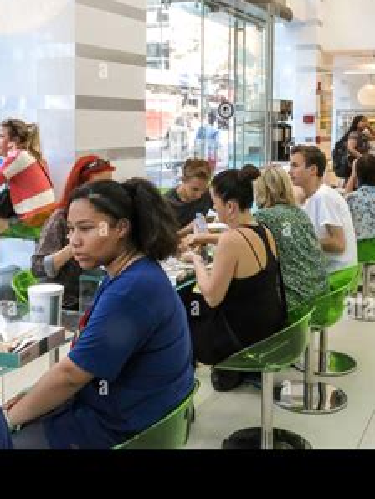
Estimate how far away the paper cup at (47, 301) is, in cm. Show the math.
Opposite edges: (48, 282), (48, 325)
Real size: about 15.6 cm
Size in the image = 325 - 282 = 43 px
Focal length: about 660 px
Distance = focal length * real size / size in the image = 660 * 15.6 / 43 = 239.4 cm
